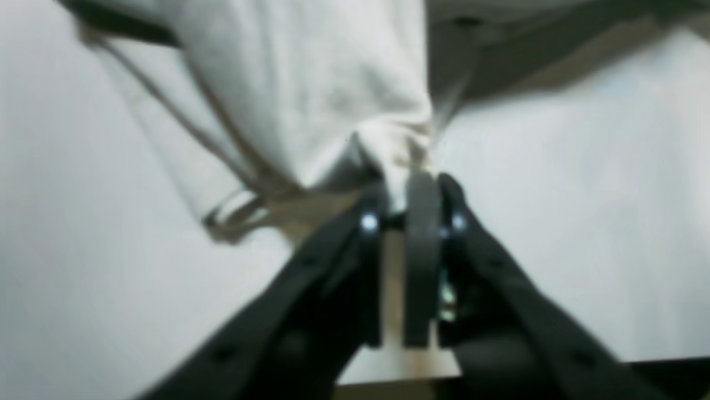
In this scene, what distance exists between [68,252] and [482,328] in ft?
0.618

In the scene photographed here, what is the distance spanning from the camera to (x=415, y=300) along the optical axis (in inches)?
3.73

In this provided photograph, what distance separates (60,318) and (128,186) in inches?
2.55

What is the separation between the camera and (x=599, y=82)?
191 mm

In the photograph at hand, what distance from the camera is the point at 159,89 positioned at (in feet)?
0.631

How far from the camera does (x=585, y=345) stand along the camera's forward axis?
2.40 inches

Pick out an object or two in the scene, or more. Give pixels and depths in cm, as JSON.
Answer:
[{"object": "table", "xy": [670, 214], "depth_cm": 18.7}]

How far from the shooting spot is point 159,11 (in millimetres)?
179

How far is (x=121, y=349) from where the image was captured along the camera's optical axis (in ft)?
0.630

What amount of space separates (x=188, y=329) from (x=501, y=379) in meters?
0.159

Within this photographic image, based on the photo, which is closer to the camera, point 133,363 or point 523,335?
point 523,335

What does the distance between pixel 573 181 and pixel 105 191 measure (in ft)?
0.702

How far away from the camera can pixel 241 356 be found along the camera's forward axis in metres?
0.063

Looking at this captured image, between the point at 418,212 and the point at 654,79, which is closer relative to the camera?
the point at 418,212

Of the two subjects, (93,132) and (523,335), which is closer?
(523,335)

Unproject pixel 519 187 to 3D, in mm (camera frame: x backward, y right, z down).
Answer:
(-191, 79, -6)

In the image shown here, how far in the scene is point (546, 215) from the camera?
0.623 ft

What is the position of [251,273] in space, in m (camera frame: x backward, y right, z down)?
(-0.192, -0.046, 0.034)
